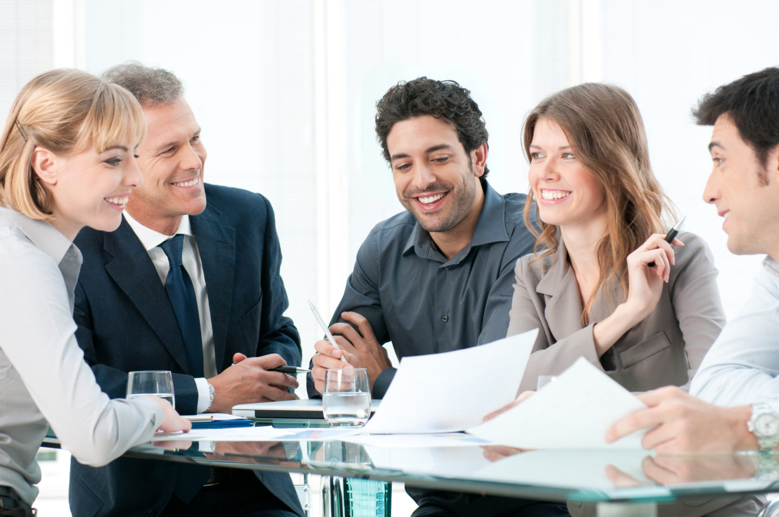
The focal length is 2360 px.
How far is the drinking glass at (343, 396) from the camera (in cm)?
353.0
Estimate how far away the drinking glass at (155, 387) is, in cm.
353.7
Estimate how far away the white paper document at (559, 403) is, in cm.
318.5
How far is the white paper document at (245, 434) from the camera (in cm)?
345.4
